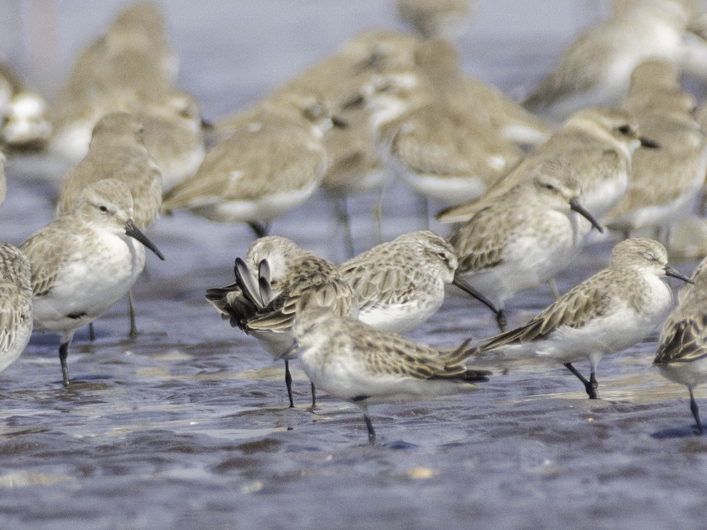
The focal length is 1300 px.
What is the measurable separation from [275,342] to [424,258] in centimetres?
137

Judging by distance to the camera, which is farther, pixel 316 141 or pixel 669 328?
pixel 316 141

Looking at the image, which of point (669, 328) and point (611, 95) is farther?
point (611, 95)

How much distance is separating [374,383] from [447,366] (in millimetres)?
362

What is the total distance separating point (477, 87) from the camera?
13798 millimetres

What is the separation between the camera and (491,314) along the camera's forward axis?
1020 cm

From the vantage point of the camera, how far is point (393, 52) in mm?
16985

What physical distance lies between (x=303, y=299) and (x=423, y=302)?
1.07 m

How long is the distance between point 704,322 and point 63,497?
3.14 m

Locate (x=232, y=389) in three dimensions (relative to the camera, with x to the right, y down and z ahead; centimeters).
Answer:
(-76, 78, 818)

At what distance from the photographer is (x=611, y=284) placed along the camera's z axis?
7.19 meters

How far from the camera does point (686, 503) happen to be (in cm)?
552

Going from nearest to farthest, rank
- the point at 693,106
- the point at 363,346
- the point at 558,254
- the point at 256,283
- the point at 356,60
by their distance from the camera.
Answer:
the point at 363,346
the point at 256,283
the point at 558,254
the point at 693,106
the point at 356,60

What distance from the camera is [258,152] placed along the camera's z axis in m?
11.6

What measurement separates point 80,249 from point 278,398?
1.73 metres

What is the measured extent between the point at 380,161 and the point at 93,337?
4.11 m

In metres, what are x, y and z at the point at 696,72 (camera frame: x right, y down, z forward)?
(4.97, -2.79, 18.88)

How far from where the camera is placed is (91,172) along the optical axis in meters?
10.4

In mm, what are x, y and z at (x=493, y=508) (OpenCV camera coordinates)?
(599, 1038, 5547)

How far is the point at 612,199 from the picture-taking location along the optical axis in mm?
10142

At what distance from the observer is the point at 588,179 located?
9994 millimetres

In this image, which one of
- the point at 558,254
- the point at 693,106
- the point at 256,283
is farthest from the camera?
the point at 693,106

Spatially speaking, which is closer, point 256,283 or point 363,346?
point 363,346
